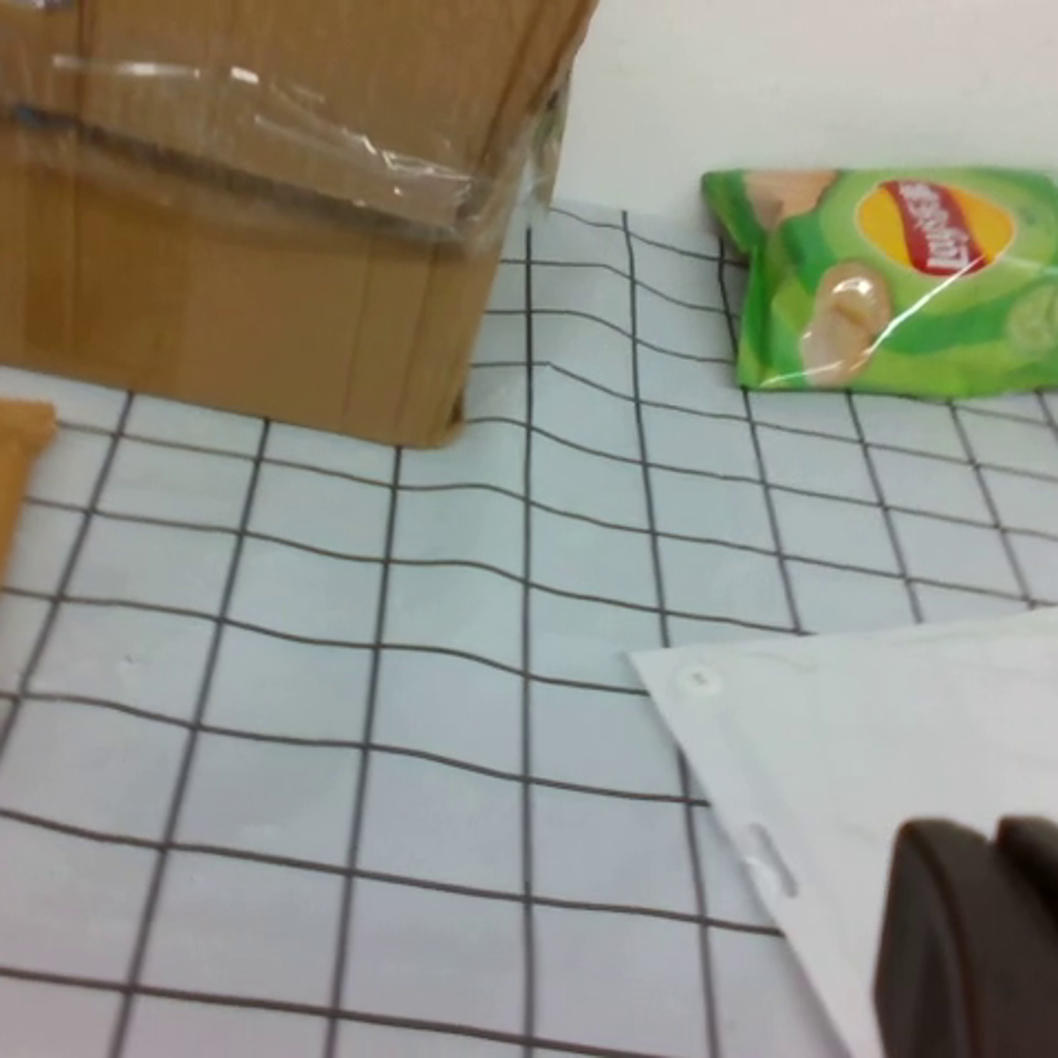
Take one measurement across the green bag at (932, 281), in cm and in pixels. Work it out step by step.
Real size ≈ 9.9 cm
Edges: (932, 171), (934, 395)
Size in pixels = √((934 - 932)² + (395 - 171)²) = 224 px
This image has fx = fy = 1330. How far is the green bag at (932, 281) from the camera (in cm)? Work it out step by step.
Depth = focal length × real size / size in pixels = 1330 × 9.9 / 224 = 58.8 cm
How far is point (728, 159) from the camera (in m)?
0.646
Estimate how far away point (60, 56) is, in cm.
39.4
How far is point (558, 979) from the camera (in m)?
0.358
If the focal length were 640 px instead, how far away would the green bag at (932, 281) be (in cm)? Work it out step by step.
Depth = focal length × real size / size in pixels = 640 × 9.9 / 224 = 28.3 cm
